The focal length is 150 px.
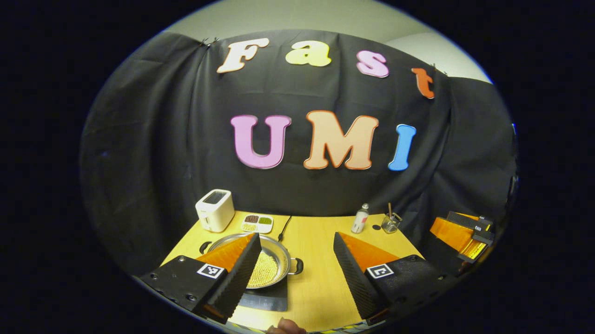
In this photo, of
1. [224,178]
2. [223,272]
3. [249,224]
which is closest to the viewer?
[223,272]

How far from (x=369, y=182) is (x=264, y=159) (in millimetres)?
557

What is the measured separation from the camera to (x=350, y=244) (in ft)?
0.37

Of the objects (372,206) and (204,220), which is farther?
(372,206)

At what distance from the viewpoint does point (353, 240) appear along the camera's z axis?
11.8 cm

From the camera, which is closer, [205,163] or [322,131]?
[322,131]

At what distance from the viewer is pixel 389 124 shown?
60.6 centimetres

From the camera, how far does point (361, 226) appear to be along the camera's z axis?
625mm

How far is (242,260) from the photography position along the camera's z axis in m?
0.09

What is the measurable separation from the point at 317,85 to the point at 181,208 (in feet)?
3.60

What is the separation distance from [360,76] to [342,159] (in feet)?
1.64

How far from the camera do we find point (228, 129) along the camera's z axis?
0.67m

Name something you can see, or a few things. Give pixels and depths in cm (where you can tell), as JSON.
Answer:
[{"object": "silver pot", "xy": [274, 262], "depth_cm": 41.2}, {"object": "wooden table", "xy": [316, 259], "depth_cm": 49.1}, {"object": "white toaster", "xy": [214, 210], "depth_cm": 54.2}, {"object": "black induction cooktop", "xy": [266, 300]}, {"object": "black cable", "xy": [281, 233]}, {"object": "stick", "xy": [390, 208], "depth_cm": 67.2}]

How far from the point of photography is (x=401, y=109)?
57.5 centimetres

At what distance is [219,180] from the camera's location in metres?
0.75

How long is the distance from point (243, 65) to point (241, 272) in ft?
2.98

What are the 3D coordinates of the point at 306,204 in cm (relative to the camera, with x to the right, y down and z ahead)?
(4.6, 20.8, 77.7)

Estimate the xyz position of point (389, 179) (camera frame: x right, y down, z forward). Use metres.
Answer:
(0.508, 0.057, 0.716)
